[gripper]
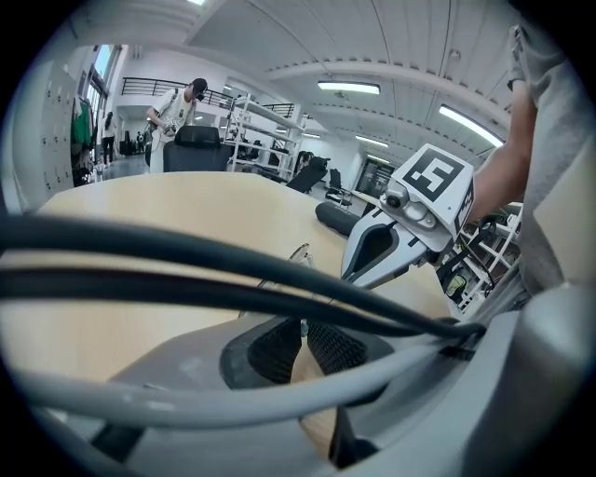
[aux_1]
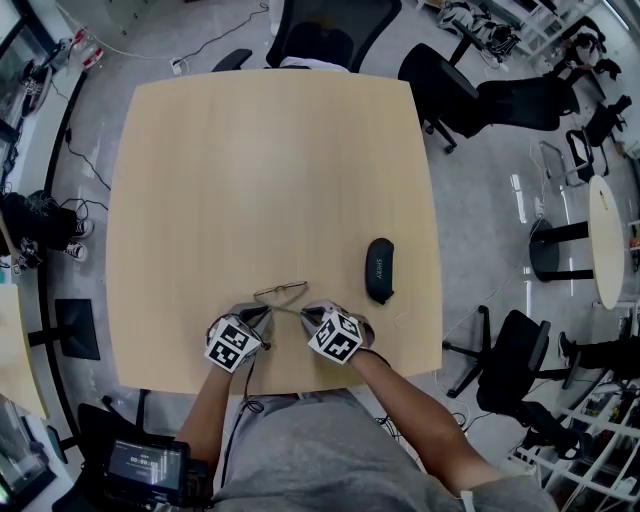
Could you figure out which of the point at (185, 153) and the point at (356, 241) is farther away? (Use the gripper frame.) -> The point at (185, 153)
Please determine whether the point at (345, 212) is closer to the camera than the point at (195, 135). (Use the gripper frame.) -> Yes
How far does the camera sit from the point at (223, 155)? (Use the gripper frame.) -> Roughly 94.5 cm
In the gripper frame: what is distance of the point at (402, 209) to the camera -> Roughly 14.1 cm
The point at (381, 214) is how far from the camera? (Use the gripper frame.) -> Roughly 17.1 cm
